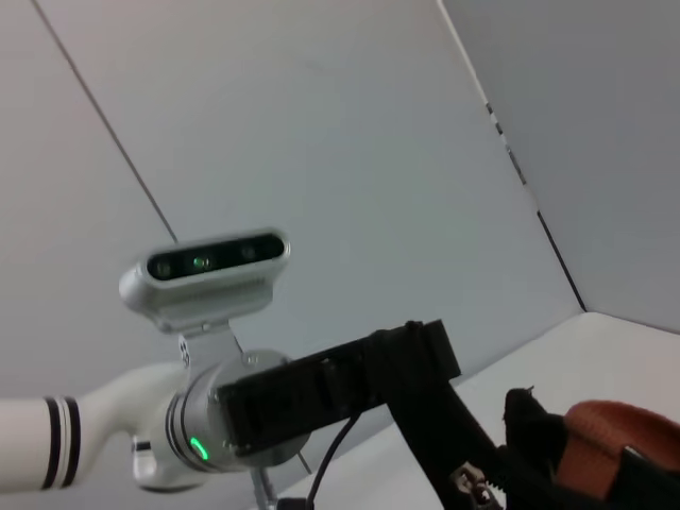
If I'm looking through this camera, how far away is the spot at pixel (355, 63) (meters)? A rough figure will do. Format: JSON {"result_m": 0.75}
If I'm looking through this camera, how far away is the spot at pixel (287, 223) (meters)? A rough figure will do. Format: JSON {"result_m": 0.76}
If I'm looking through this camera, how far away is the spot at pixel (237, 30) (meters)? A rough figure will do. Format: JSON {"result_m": 0.73}
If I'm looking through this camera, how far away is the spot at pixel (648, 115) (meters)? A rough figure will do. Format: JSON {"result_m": 0.55}
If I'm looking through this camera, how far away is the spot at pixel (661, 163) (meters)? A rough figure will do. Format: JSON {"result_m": 0.57}
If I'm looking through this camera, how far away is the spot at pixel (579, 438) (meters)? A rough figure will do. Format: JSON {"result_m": 0.23}
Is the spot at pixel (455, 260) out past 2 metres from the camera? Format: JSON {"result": false}
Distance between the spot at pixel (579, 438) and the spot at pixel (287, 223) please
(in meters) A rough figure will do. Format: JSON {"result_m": 0.56}
